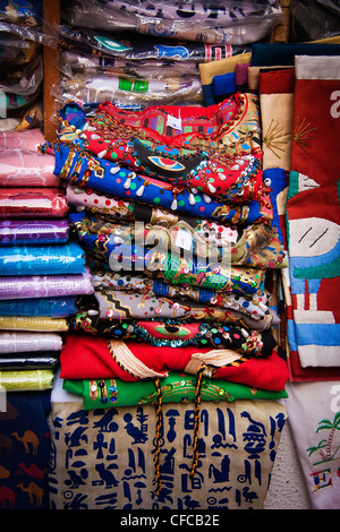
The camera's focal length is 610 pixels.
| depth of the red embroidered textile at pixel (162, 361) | 36 inches |
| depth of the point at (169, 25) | 40 inches |
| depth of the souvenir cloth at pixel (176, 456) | 38 inches |
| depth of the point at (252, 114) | 40 inches |
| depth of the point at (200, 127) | 41 inches |
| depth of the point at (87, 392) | 36 inches |
